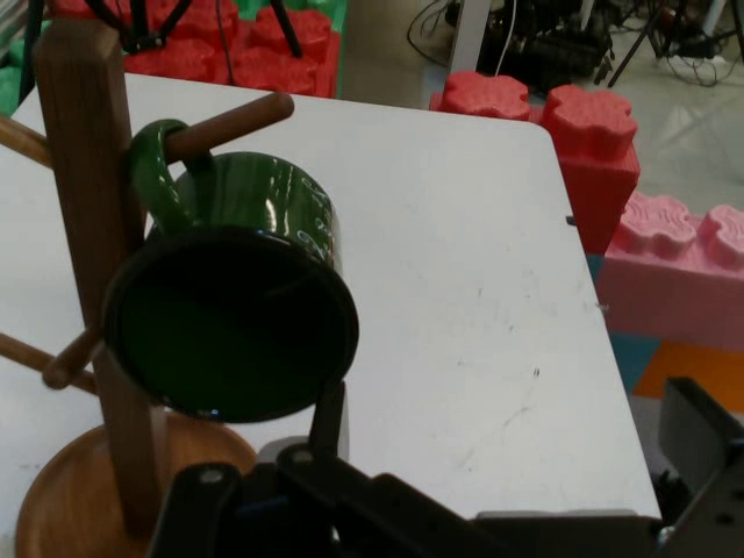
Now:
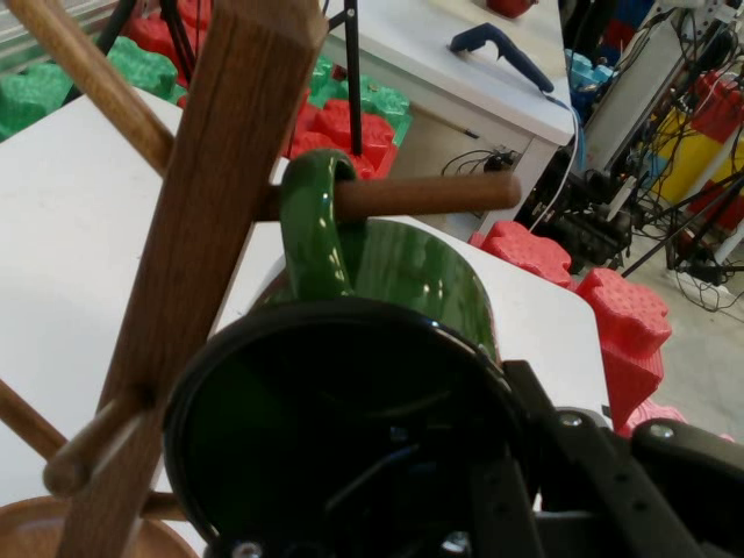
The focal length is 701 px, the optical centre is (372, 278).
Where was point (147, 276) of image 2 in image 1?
[74, 241]
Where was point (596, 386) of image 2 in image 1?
[560, 201]
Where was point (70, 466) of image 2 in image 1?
[58, 370]
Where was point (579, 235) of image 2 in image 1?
[557, 54]
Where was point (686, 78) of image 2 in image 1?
out of view
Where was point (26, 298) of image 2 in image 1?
[43, 281]
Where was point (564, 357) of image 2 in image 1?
[525, 185]
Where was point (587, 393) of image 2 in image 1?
[552, 209]
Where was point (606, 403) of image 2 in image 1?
[570, 214]
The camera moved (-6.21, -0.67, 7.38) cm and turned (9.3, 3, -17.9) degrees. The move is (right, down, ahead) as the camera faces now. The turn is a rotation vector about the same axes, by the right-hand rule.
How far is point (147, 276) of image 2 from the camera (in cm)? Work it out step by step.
Match in image 1: (74, 241)
Lens distortion: small
Corrected for the turn = (74, 241) rotated by (-9.3, -3, 17.9) degrees = (41, 256)
Parallax in x = 41 - 147 = -106 px
Pixels from centre = 41 - 372 = -331 px
Depth = (focal length * move right - pixels from centre * move ahead) / parallax = (701 * (-6.21) - (-331) * 7.38) / (-106) = (-4353.21 - (-2442.78)) / (-106) = -1910.43 / (-106) = 18.0 cm
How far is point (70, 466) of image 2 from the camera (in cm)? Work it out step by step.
Match in image 1: (58, 370)
Lens distortion: small
Corrected for the turn = (58, 370) rotated by (-9.3, -3, 17.9) degrees = (-27, 378)
Parallax in x = -27 - 70 = -97 px
Pixels from centre = -27 - 372 = -399 px
Depth = (focal length * move right - pixels from centre * move ahead) / parallax = (701 * (-6.21) - (-399) * 7.38) / (-97) = (-4353.21 - (-2944.62)) / (-97) = -1408.59 / (-97) = 14.5 cm
